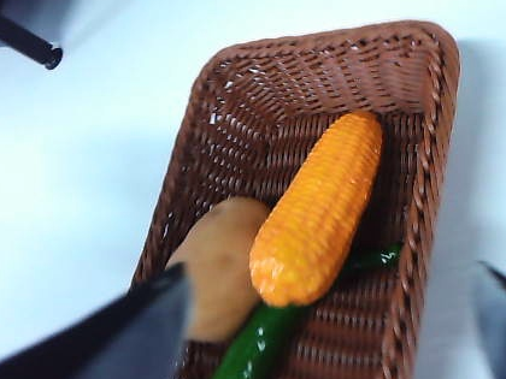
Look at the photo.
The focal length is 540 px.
> Looking from the camera, where would a wedge on the tan potato at x=215, y=250 stop it from drifting sideways into the bumpy orange-yellow corn at x=300, y=250, left or right?
Options: right | left
right
> Judged from the camera's view, is the sentence 'the tan potato at x=215, y=250 is not on the gripper's right' false or true?
Options: true | false
true
